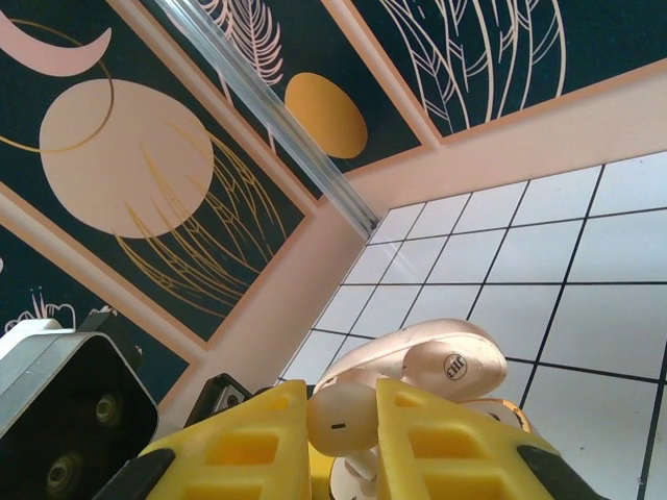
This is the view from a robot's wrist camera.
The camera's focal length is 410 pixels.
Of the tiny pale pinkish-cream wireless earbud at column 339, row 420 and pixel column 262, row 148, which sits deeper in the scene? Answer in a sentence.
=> Out of the tiny pale pinkish-cream wireless earbud at column 339, row 420 and pixel column 262, row 148, the one further from the camera is pixel column 262, row 148.
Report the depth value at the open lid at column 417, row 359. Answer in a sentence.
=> The open lid at column 417, row 359 has a depth from the camera of 10.3 centimetres.
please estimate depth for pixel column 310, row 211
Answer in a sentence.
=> The z-distance from the camera to pixel column 310, row 211 is 83.6 centimetres.
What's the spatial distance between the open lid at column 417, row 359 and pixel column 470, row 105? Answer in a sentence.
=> Taking depth into account, the open lid at column 417, row 359 and pixel column 470, row 105 are 54.9 centimetres apart.
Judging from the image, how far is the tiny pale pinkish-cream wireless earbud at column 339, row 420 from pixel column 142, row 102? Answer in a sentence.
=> The 3D distance between the tiny pale pinkish-cream wireless earbud at column 339, row 420 and pixel column 142, row 102 comes to 71.3 centimetres.
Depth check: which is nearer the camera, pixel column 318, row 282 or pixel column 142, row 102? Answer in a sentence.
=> Depth-wise, of pixel column 318, row 282 and pixel column 142, row 102, the nearer is pixel column 142, row 102.
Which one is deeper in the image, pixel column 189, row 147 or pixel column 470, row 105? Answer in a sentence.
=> Of pixel column 470, row 105 and pixel column 189, row 147, the more distant from the viewpoint is pixel column 189, row 147.
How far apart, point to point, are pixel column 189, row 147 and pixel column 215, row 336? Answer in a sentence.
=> Between pixel column 189, row 147 and pixel column 215, row 336, the distance is 32.8 centimetres.
